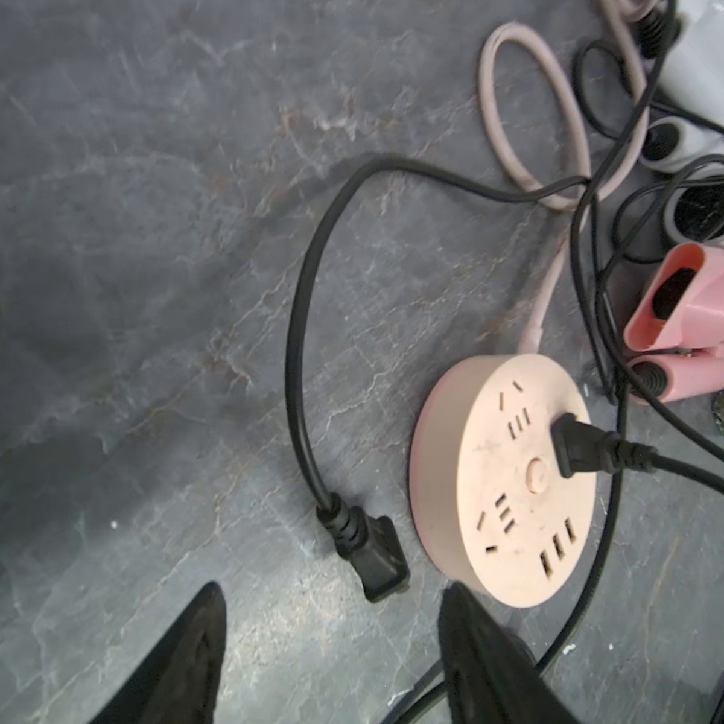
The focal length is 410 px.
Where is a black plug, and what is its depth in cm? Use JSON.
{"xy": [366, 539], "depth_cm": 14.8}
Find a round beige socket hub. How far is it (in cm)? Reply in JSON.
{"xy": [503, 516], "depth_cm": 17.8}
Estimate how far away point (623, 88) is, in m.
0.32
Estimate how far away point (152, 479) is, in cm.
12.9
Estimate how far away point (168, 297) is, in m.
0.13
